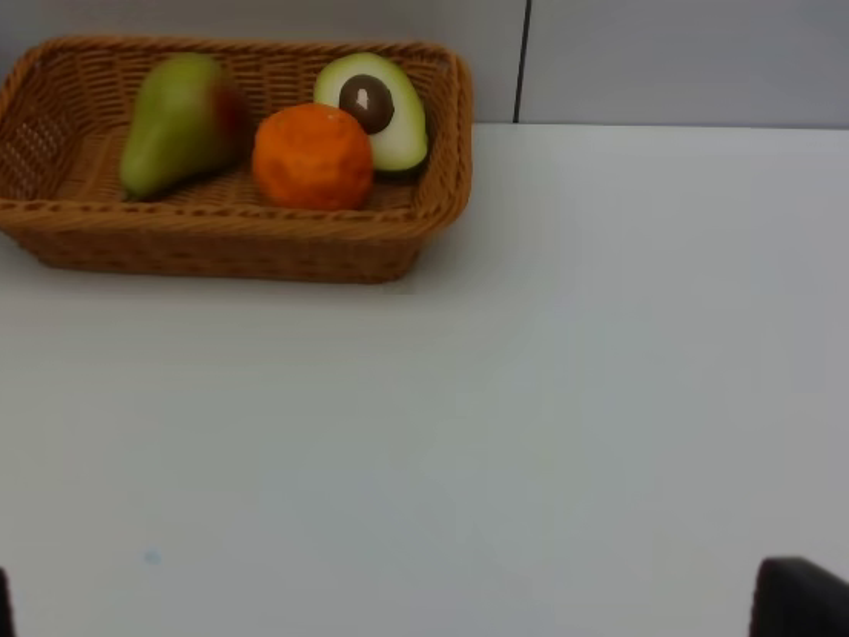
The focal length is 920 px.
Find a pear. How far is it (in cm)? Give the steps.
Location: (189, 129)
Opposite edges: (126, 141), (239, 95)
Span in the image = sqrt((239 - 126)^2 + (141 - 95)^2) = 122 px
Actual span ≈ 7.7 cm
Depth = focal length * actual span / span in the image = 920 * 7.7 / 122 = 58.1 cm
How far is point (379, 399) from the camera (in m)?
0.498
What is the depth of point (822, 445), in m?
0.468
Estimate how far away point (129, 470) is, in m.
0.471
